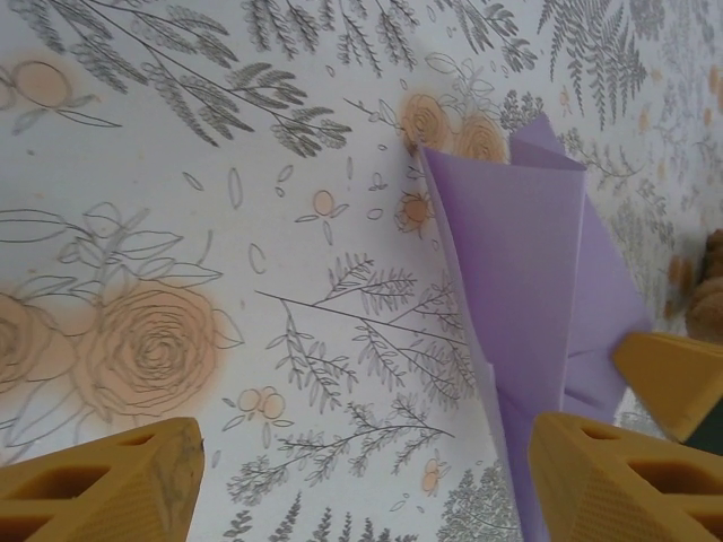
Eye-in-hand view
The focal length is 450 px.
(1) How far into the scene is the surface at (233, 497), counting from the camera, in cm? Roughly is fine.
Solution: About 16 centimeters.
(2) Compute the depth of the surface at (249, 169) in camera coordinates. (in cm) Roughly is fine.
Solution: 15 centimeters, roughly.
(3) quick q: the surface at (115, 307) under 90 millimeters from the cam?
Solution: no
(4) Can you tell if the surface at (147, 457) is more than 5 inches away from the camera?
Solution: no
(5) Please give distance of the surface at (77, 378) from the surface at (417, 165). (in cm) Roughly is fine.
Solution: I'd say 15 centimeters.
